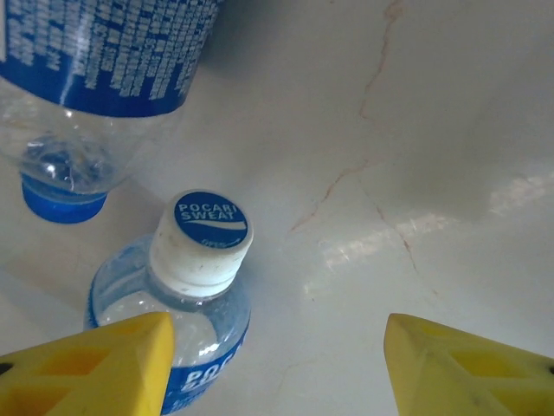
spatial distance point <319, 38> to the blue-capped bottle at <78, 104> - 0.069 m.
closest to lens, the blue-capped bottle at <78, 104> or point <155, 246> - The blue-capped bottle at <78, 104>.
camera depth of point <109, 25> - 0.068 m.
point <177, 98> depth value - 0.096 m.
farther one between point <76, 359> and point <319, 38> - Point <319, 38>.
point <56, 363> camera depth - 0.068 m.
